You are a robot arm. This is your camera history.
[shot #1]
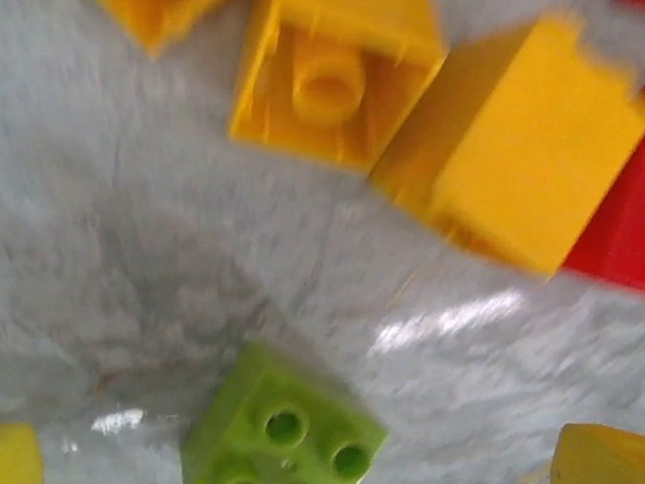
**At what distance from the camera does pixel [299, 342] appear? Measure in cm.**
about 13.3 cm

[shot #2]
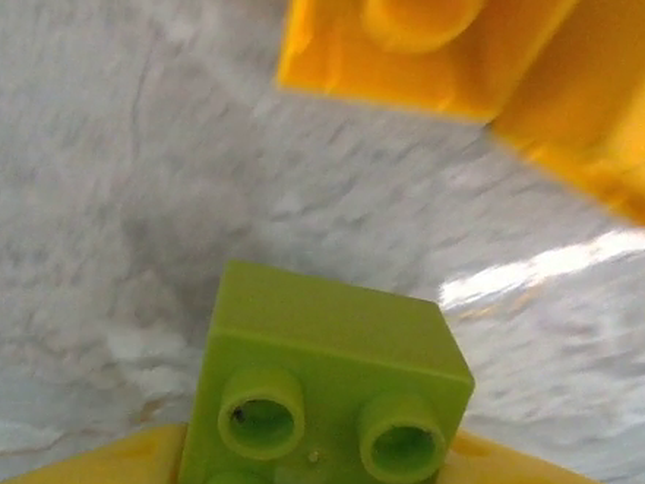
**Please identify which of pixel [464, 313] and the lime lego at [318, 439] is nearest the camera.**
the lime lego at [318, 439]

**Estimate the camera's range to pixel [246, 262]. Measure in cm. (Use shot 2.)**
about 8.7 cm

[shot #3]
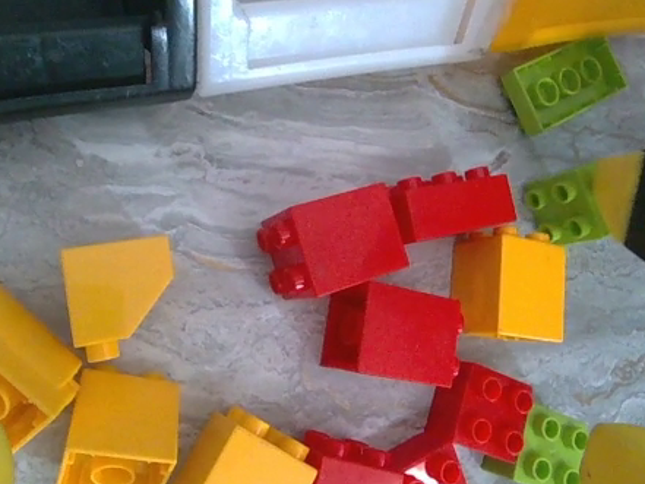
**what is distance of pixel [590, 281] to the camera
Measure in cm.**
about 28.2 cm

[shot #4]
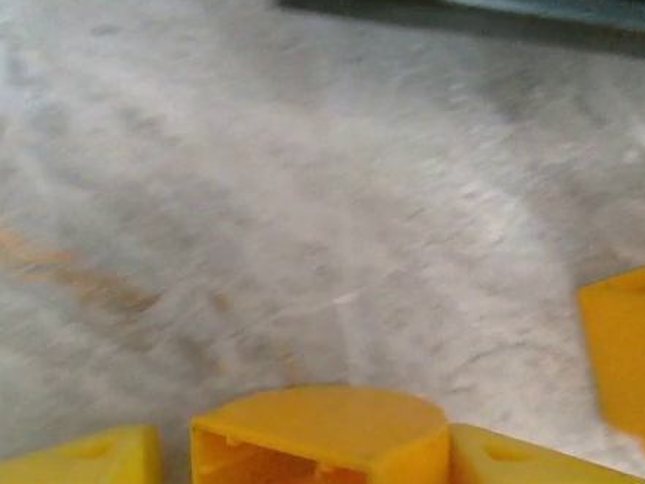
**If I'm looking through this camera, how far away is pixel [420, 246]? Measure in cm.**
about 10.8 cm

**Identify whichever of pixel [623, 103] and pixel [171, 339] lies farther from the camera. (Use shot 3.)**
pixel [623, 103]

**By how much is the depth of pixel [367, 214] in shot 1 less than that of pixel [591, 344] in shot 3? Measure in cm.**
14.4 cm

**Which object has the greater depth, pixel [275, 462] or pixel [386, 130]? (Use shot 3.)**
pixel [386, 130]

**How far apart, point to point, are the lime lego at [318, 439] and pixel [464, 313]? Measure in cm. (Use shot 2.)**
about 3.9 cm

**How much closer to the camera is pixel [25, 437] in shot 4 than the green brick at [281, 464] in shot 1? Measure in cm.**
2.9 cm

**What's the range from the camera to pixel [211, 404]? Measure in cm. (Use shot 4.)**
about 9.7 cm

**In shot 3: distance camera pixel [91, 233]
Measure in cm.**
about 19.4 cm

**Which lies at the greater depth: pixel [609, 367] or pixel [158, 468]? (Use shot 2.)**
pixel [609, 367]

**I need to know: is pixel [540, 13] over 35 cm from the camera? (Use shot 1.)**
no

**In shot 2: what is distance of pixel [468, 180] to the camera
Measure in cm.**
about 9.4 cm

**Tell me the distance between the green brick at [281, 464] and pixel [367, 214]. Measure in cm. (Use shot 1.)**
about 5.8 cm

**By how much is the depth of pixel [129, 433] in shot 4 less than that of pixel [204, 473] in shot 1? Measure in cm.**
2.9 cm

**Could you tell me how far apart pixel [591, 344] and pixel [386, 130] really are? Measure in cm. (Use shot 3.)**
about 14.1 cm

